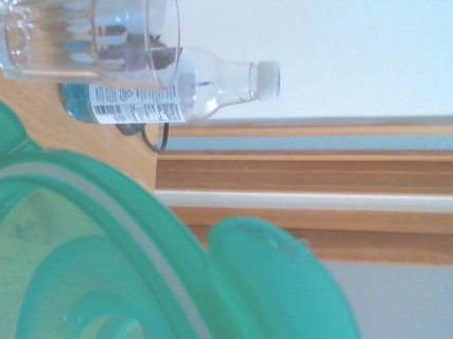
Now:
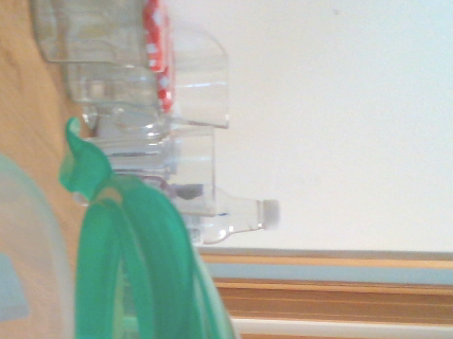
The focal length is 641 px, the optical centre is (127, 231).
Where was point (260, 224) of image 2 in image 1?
[252, 92]
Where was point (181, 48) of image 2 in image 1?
out of view
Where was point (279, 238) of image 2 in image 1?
[332, 106]
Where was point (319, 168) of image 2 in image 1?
[371, 19]
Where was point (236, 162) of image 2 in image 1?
[268, 17]
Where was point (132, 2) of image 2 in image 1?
out of view
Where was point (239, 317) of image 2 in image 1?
[314, 192]
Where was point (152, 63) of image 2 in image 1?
out of view
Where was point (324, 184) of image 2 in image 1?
[379, 39]
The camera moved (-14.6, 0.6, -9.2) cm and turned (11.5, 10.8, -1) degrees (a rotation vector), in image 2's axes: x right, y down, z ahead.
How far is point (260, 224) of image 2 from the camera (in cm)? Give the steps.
In image 1: (252, 92)
Lens distortion: small
With the camera's turn undone = (252, 92) rotated by (-11.5, -10.8, 1) degrees = (129, 226)
Shift in x = 129 - 260 = -131 px
Pixels from centre = 129 - 127 = 2 px
Depth = (focal length × move right - pixels from centre × move ahead) / shift = (641 × (-14.6) - 2 × (-9.2)) / (-131) = (-9358.6 - (-18.4)) / (-131) = -9340.2 / (-131) = 71.3 cm
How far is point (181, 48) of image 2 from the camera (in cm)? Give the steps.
In image 1: out of view, so can't triangulate
Depth ≈ 71.1 cm
